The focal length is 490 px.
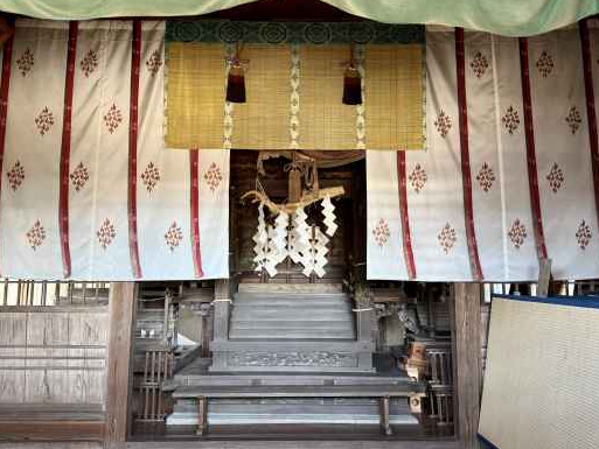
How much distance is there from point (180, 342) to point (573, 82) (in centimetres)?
561

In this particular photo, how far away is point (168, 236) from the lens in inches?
153

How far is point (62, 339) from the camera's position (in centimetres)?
393

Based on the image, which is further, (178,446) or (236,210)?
(236,210)

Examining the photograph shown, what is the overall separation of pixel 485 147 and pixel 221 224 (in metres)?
2.20

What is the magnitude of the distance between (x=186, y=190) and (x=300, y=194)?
151cm

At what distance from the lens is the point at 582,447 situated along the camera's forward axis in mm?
2536

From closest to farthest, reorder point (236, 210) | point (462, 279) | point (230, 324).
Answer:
1. point (462, 279)
2. point (230, 324)
3. point (236, 210)

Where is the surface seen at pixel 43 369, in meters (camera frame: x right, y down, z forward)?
(-2.05, 1.16, 3.91)

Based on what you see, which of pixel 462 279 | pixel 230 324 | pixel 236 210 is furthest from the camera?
pixel 236 210

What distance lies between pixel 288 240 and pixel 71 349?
220 cm

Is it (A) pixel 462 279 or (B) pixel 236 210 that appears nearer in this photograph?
(A) pixel 462 279

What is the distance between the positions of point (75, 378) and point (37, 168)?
5.59ft

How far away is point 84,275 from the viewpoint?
3.81 metres

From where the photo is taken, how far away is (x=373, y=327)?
17.7 ft

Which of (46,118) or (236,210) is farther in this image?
(236,210)

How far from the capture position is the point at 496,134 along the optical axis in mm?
3887

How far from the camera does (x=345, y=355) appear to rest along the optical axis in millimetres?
5110

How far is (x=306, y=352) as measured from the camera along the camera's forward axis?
16.9ft

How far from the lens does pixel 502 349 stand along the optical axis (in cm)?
359

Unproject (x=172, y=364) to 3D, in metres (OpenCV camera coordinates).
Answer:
(-1.29, 1.41, 4.96)

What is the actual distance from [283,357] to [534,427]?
2670 millimetres

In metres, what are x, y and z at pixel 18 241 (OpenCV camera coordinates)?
(-2.21, 0.14, 3.81)
